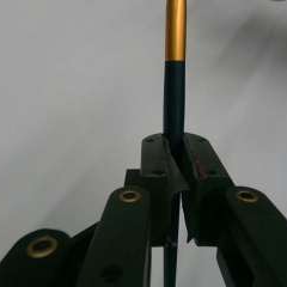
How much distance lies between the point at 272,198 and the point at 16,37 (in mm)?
253

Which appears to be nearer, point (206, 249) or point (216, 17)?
point (206, 249)

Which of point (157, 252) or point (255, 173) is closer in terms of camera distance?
point (157, 252)

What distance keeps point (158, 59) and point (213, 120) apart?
79 mm

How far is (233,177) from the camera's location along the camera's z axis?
8.10 inches

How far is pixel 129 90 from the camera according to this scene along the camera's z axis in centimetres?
22.4

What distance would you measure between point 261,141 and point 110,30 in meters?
0.176

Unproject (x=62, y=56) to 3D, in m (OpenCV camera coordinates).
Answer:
(-0.070, -0.075, 0.226)

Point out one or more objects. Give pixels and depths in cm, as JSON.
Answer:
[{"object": "shaft", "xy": [175, 97], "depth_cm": 8.8}]

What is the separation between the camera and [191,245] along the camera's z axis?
0.174 meters

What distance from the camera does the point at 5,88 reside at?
7.91 inches

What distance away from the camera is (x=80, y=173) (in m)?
0.182

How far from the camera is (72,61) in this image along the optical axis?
8.89 inches

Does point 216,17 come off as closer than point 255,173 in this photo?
No

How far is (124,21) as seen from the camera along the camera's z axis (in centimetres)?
26.2

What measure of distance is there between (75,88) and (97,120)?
34 mm

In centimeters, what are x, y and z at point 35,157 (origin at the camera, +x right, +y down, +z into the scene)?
(-7.5, 1.0, 18.1)

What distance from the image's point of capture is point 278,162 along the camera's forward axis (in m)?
0.222
